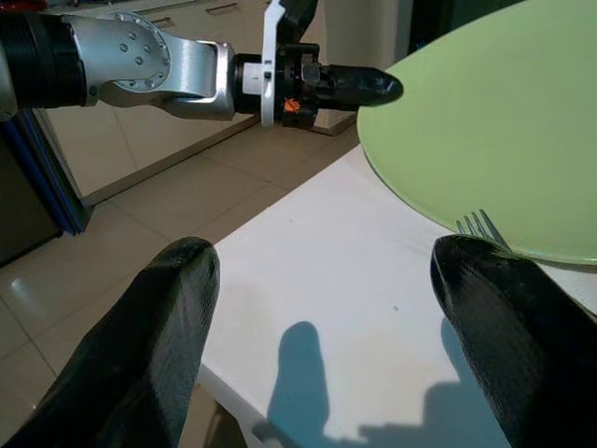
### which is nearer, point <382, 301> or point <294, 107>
Point <382, 301>.

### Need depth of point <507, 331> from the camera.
68 millimetres.

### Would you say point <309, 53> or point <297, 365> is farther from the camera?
Point <309, 53>.

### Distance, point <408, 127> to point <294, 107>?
86 millimetres.

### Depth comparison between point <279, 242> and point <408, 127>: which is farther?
Point <408, 127>.

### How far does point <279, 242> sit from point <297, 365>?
80 millimetres.

